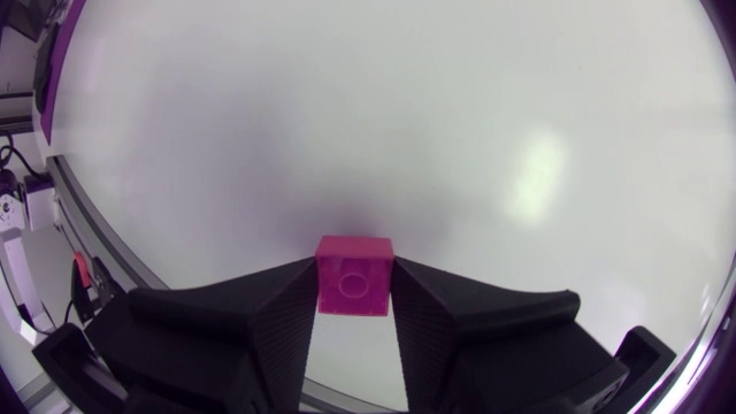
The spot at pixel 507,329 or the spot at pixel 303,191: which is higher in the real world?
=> The spot at pixel 507,329.
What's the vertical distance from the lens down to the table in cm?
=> 12.7 centimetres.
